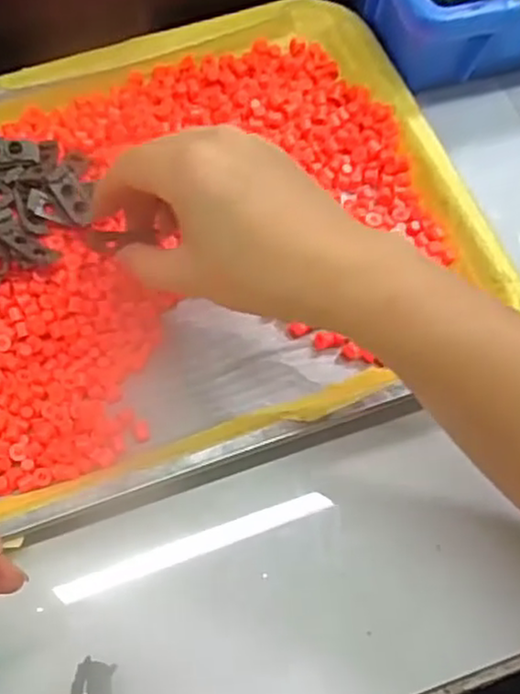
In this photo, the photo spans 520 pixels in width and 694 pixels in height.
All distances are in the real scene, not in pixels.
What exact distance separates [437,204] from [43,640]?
1.047 feet

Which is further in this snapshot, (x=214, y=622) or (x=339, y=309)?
(x=214, y=622)

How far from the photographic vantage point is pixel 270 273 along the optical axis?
0.938 feet

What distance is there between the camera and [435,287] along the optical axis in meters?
0.284

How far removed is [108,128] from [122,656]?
0.295 meters

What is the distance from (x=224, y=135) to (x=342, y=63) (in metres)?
0.199

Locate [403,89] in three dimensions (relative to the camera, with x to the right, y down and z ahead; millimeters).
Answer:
(77, -141, 455)

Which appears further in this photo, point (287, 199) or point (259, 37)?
point (259, 37)

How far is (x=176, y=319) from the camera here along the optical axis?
374mm

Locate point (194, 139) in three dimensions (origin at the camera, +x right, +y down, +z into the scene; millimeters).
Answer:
(-29, -78, 290)

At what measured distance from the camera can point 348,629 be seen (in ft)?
1.090

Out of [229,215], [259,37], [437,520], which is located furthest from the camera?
[259,37]

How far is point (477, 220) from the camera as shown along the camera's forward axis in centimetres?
41.2

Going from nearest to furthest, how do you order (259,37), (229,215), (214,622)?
(229,215)
(214,622)
(259,37)

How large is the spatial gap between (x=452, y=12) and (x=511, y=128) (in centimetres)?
9.0

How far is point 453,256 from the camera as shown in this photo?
413mm

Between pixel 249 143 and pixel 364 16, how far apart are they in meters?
0.220

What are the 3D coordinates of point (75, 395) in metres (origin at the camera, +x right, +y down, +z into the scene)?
(-0.096, 0.026, 0.340)

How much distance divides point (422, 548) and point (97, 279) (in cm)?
22.0

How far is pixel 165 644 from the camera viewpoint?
1.013ft

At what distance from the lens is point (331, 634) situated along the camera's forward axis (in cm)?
32.9

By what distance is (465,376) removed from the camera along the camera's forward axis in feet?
0.944
